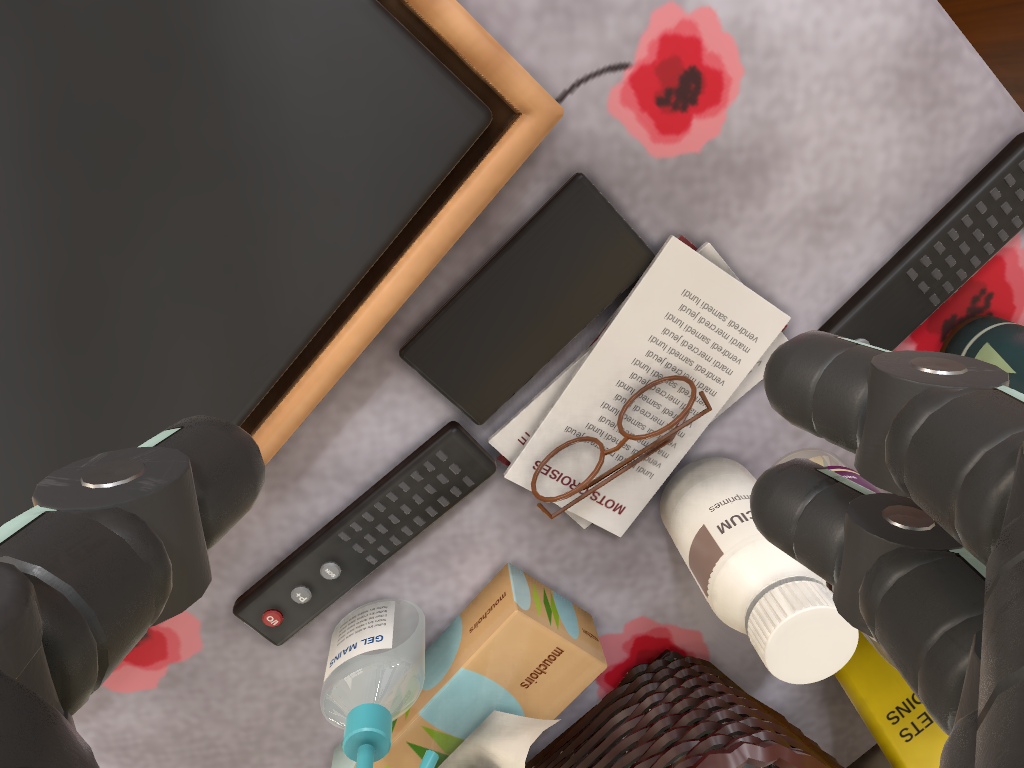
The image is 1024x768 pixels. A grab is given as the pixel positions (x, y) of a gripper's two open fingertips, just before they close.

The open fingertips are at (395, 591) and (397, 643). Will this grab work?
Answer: Yes

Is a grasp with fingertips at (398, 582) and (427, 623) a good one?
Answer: No

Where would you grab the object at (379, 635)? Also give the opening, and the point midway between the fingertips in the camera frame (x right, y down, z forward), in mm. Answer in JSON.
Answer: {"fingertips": [[354, 592], [365, 658]], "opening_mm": 58, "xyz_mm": [-106, 170, 486]}

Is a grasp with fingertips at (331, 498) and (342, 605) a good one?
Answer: No

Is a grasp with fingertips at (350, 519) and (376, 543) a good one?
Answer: No

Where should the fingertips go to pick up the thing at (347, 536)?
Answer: [[328, 501], [397, 561]]

